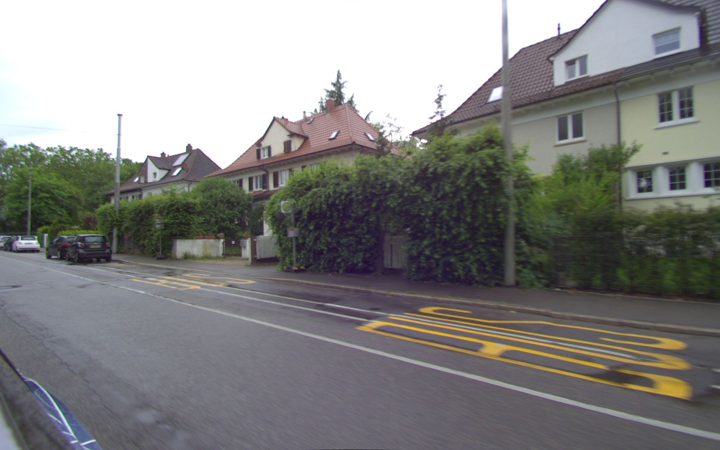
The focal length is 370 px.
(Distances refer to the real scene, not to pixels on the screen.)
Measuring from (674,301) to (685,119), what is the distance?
1051 centimetres

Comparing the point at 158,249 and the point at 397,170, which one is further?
the point at 158,249

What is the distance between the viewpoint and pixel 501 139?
940 cm

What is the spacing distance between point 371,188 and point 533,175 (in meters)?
4.43

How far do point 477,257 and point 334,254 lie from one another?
498 cm

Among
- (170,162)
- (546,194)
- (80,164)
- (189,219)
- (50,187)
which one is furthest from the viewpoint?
(80,164)

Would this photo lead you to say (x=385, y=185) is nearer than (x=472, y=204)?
No

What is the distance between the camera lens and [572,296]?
8057 millimetres

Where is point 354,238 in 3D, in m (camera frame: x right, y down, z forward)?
(0.00, 0.46, 12.11)

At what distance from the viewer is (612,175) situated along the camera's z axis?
39.6 ft

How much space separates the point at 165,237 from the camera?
2130cm

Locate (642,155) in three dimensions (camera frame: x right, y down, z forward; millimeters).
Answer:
(11323, -2606, 14706)

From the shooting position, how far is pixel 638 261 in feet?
25.5

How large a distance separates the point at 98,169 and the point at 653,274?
272ft

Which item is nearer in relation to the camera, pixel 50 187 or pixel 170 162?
pixel 170 162

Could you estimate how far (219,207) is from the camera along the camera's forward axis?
2777 centimetres

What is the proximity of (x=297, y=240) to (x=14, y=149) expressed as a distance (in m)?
80.4

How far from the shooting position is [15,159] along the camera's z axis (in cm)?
6815

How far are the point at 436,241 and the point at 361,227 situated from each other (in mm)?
2624

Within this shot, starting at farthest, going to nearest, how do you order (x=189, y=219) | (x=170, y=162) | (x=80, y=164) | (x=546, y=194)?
(x=80, y=164), (x=170, y=162), (x=189, y=219), (x=546, y=194)

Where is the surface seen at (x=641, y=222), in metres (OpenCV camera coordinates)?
(5.93, -0.03, 7.72)

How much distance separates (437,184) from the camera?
32.7 ft

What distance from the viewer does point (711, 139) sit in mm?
13278
